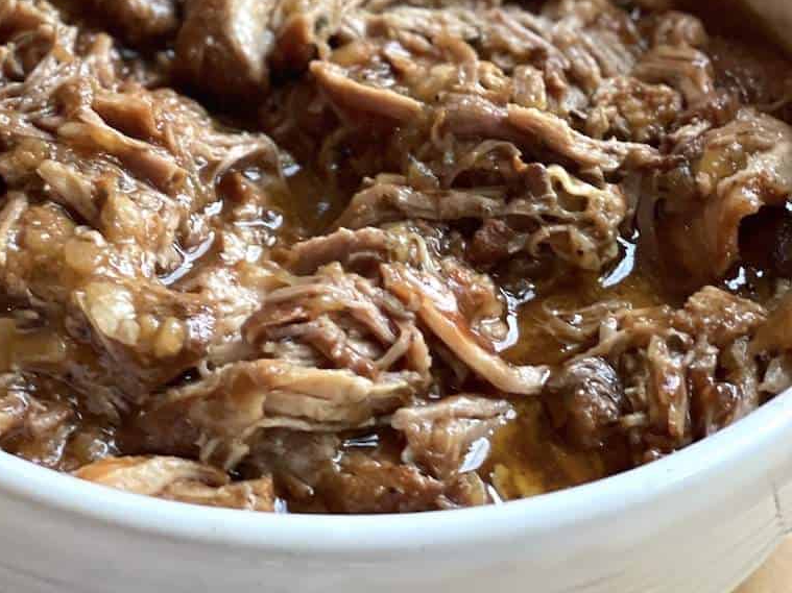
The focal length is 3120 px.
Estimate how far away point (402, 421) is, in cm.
61.4
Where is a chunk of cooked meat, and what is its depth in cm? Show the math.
Pixel: (260, 408)
Endpoints: (133, 427), (410, 385)
Size in the image = sqrt((410 - 133)^2 + (427 - 385)^2) = 280 px
Physical size: about 5.5 cm
Distance = focal length * physical size / size in the image = 3120 * 5.5 / 280 = 61.3 cm
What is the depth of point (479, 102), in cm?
66.3
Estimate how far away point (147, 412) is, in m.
0.62
